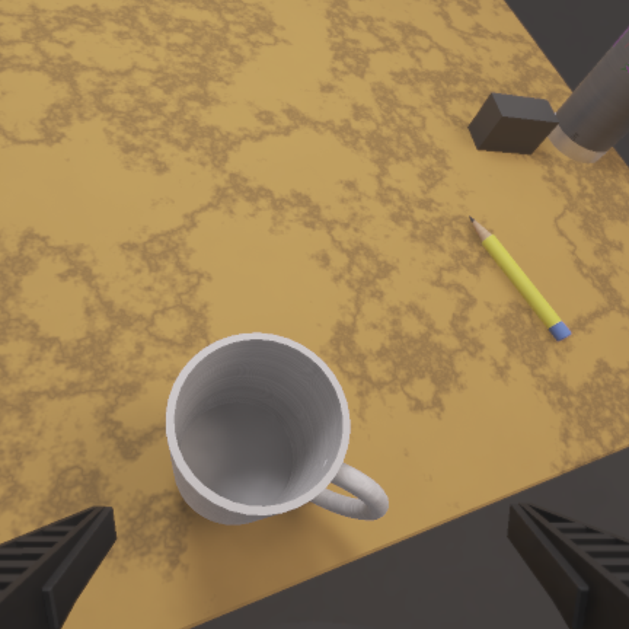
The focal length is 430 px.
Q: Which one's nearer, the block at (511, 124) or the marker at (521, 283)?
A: The marker.
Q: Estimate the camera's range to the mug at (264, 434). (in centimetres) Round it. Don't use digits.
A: Twenty-five centimetres.
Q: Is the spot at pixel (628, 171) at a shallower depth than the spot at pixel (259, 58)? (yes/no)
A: No.
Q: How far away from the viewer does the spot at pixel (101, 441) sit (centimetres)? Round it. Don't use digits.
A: Twenty-three centimetres.
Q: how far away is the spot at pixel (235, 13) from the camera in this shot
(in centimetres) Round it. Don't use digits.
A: Forty-five centimetres.
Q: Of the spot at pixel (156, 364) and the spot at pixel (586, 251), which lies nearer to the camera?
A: The spot at pixel (156, 364).
